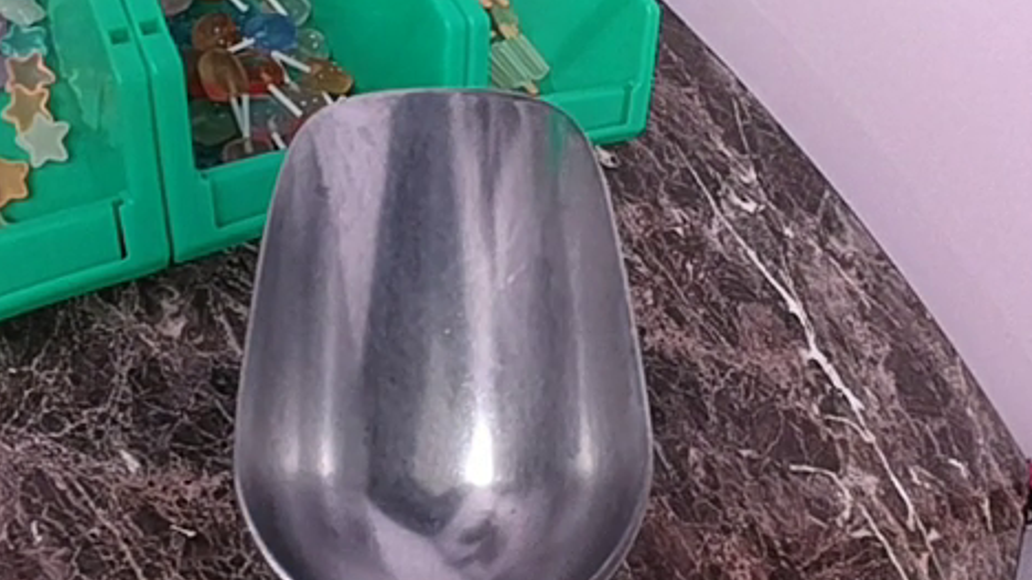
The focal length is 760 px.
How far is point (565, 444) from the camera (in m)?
0.10
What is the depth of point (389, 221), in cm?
11.3
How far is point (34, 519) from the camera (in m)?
0.22
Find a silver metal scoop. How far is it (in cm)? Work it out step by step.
Position in the image: (444, 437)
Edge pixels: (237, 457), (649, 457)
Apparent size = 649 - 237 = 412 px
Actual size ≈ 5.7 cm
Depth = focal length × actual size / apparent size = 760 × 5.7 / 412 = 10.5 cm
